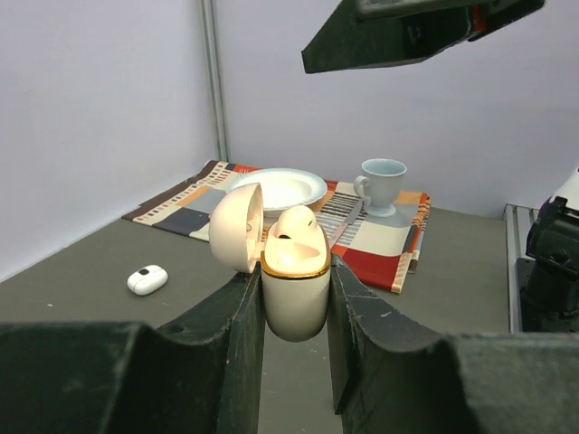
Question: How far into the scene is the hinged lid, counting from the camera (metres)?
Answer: 0.105

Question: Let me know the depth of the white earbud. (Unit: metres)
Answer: 0.128

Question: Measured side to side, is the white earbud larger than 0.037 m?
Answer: no

